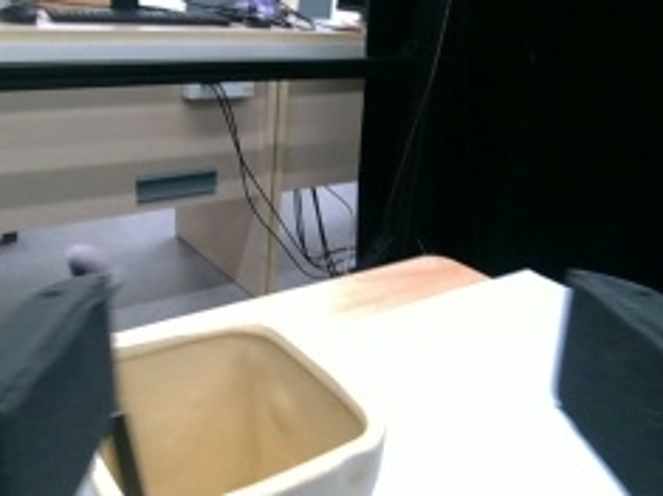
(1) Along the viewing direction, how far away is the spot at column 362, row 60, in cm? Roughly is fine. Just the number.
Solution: 130
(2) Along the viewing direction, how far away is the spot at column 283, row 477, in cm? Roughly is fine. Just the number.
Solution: 15
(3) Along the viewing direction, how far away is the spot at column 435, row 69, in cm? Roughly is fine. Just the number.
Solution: 134
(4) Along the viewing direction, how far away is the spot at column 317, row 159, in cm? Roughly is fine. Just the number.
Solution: 169
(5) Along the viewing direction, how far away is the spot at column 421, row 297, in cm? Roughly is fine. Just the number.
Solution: 53
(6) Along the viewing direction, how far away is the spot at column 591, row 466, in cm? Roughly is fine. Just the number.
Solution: 33
